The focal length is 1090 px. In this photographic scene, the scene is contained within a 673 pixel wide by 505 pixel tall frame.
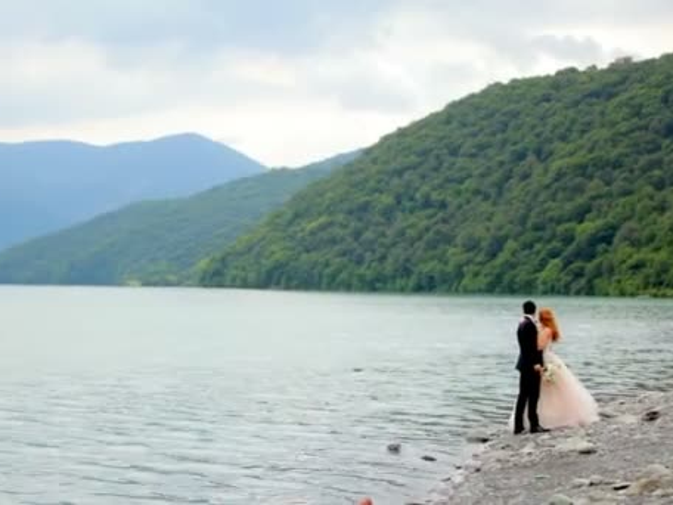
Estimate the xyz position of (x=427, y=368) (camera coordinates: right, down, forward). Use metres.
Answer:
(4.27, 5.46, 51.51)

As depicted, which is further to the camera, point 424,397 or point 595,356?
point 595,356

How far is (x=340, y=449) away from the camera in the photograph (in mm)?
27137

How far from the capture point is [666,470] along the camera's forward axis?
18485mm

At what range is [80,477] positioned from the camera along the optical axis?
22986 mm

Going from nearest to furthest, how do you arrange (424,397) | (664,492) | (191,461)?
(664,492), (191,461), (424,397)

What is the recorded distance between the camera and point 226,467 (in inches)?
967

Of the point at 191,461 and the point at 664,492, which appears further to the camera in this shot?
the point at 191,461

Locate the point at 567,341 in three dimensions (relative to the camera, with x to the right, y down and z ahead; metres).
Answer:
(14.08, 5.45, 66.91)

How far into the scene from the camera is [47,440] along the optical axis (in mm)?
28027

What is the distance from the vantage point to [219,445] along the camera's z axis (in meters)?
27.8

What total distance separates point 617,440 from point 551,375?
2421 millimetres

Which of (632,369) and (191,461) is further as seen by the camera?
(632,369)

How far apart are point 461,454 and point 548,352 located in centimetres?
319

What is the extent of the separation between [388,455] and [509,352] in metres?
35.5

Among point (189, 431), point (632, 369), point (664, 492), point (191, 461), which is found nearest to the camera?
point (664, 492)

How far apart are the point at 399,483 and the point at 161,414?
13.3 metres

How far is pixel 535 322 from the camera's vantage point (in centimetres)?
2542

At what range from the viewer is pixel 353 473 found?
23.9 m

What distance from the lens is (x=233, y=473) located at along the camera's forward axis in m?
23.9

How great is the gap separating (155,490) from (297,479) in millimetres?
3164

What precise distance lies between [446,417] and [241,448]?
8.28 m

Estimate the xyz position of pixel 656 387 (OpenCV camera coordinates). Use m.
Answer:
(11.50, 4.86, 39.58)
